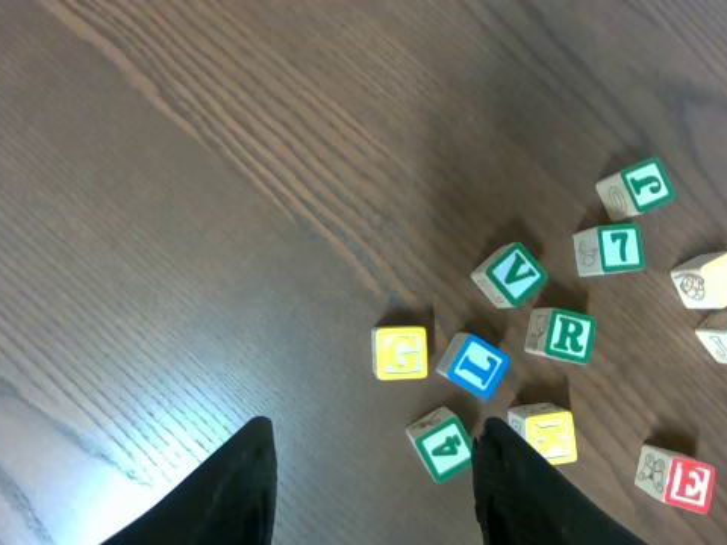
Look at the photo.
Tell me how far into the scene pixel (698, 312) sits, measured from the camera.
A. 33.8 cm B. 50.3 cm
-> A.
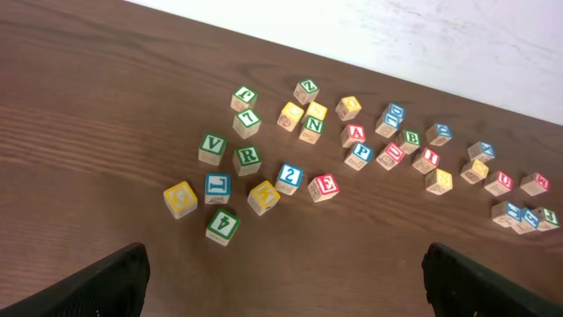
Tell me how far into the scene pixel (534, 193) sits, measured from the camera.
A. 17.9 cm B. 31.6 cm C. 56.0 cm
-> C.
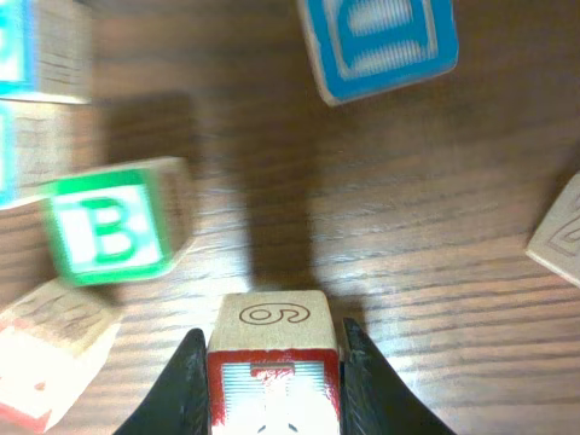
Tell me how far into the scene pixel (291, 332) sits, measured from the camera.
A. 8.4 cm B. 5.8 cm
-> A.
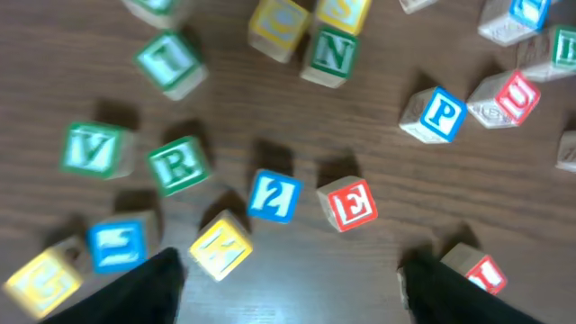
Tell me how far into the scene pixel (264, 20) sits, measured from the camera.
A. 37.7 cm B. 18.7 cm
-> B.
